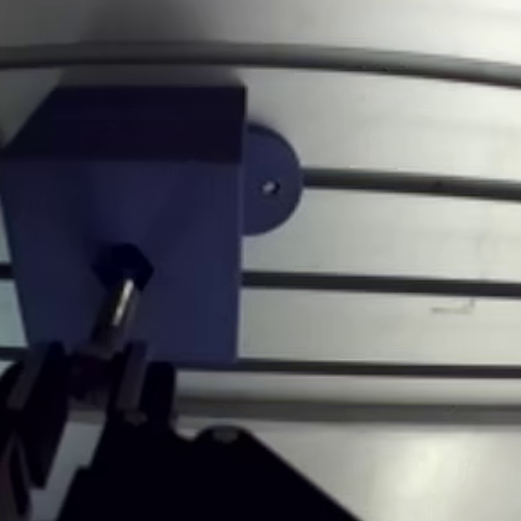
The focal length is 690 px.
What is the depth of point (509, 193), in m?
0.269
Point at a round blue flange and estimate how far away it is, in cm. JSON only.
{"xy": [270, 159], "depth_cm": 25.6}
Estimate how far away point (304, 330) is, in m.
0.314
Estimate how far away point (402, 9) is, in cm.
22.5
